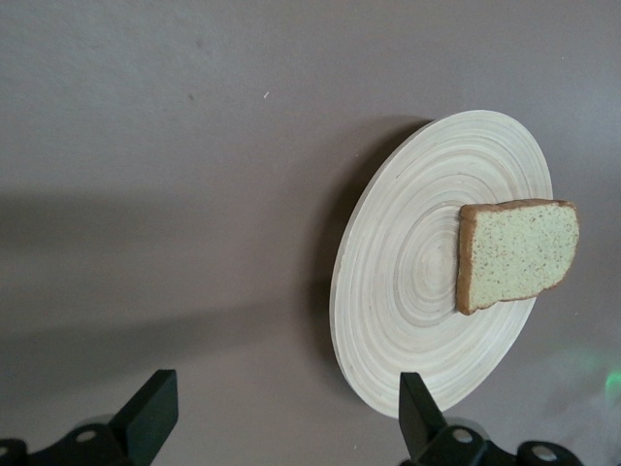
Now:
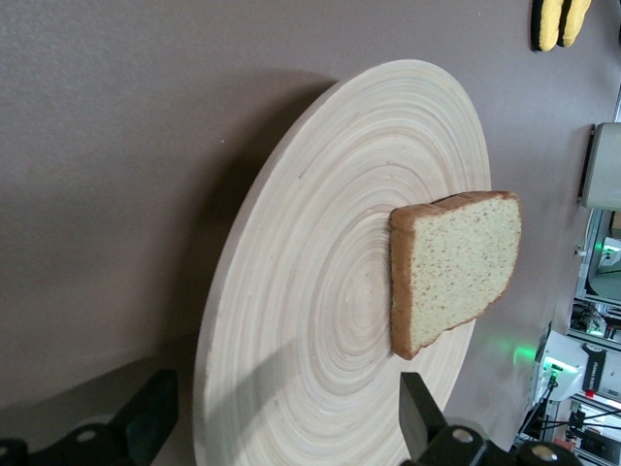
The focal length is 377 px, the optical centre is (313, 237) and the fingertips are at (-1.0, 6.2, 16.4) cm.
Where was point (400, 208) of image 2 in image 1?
[468, 204]
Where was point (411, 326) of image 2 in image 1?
[470, 290]
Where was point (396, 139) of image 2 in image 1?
[466, 157]
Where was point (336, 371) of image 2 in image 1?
[410, 306]
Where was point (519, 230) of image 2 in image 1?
[577, 233]
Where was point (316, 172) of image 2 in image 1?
[406, 176]
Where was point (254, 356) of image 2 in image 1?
[361, 274]
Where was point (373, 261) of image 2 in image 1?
[444, 239]
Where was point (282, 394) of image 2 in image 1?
[374, 306]
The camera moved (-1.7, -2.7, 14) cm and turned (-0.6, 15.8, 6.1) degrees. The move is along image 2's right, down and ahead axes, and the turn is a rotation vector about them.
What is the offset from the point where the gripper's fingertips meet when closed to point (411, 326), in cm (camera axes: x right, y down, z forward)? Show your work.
Same point in image 1: (470, 290)
Lens distortion: small
With the camera's turn undone = (470, 290) rotated by (0.6, -15.8, -6.1) degrees = (362, 272)
Shift in y = 272 - 326 = -54 px
Pixels from centre = 272 - 237 = 35 px
Depth = (focal length × move down - pixels from centre × move ahead) / shift = (377 × (-2.7) - 35 × 14) / (-54) = (-1017.9 - 490) / (-54) = -1507.9 / (-54) = 27.9 cm
Right of the camera = (x - centre x) × depth / focal length = (411 - 313) × 27.9 / 377 = 7.3 cm
Down from the camera = (y - centre y) × depth / focal length = (326 - 237) × 27.9 / 377 = 6.6 cm
From the fingertips = (right, down, depth) - fingertips = (7.3, 6.6, 27.9) - (-1.0, 6.2, 16.4) = (8.3, 0.4, 11.5) cm
Would the fingertips close on that exact spot? no
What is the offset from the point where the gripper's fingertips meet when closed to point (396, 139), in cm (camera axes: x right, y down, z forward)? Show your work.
Same point in image 1: (466, 157)
Lens distortion: small
With the camera's turn undone = (466, 157) rotated by (0.6, -15.8, -6.1) degrees = (346, 149)
Shift in x = 346 - 396 = -50 px
Pixels from centre = 346 - 313 = 33 px
Depth = (focal length × move right - pixels from centre × move ahead) / shift = (377 × (-1.7) - 33 × 14) / (-50) = (-640.9 - 462) / (-50) = -1102.9 / (-50) = 22.1 cm
Right of the camera = (x - centre x) × depth / focal length = (396 - 313) × 22.1 / 377 = 4.9 cm
Down from the camera = (y - centre y) × depth / focal length = (139 - 237) × 22.1 / 377 = -5.7 cm
From the fingertips = (right, down, depth) - fingertips = (4.9, -5.7, 22.1) - (-1.0, 6.2, 16.4) = (5.9, -11.9, 5.7) cm
Would the fingertips close on that exact spot? no
